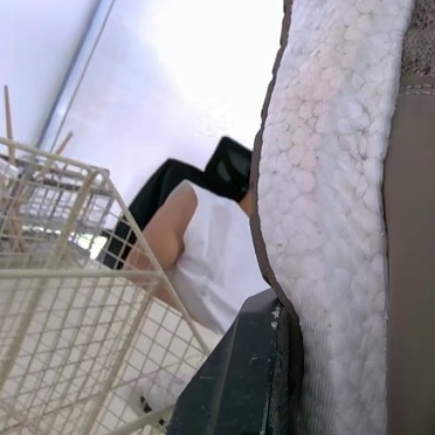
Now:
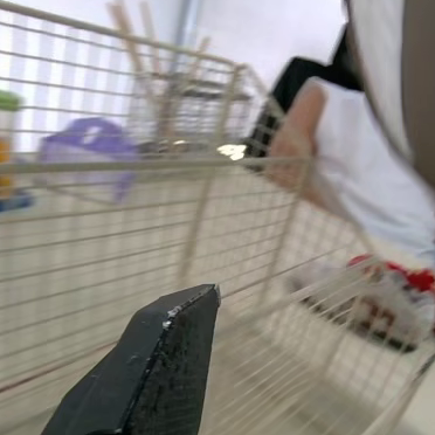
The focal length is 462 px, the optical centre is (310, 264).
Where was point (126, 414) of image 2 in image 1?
on the gripper
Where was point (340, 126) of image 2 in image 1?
[209, 230]
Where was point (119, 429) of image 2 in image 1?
on the gripper
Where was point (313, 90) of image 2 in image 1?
[187, 192]
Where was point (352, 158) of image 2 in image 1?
[218, 262]
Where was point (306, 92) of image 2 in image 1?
[180, 194]
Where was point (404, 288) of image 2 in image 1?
hidden
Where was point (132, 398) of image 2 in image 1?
on the gripper
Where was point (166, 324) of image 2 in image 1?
on the gripper
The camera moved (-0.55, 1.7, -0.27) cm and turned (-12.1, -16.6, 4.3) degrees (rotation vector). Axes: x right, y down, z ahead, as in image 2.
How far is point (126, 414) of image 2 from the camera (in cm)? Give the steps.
Match in image 1: it moves with the camera, so can't triangulate
Depth by eye ≈ 5.9 cm
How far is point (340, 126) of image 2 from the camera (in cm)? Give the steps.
Match in image 1: (209, 230)
Lens distortion: small
With the camera's turn undone = (209, 230) rotated by (12.1, 16.6, -4.3) degrees = (338, 133)
Parallax in y = 133 - 126 = 7 px, too small to triangulate
Depth by eye ≈ 104.1 cm
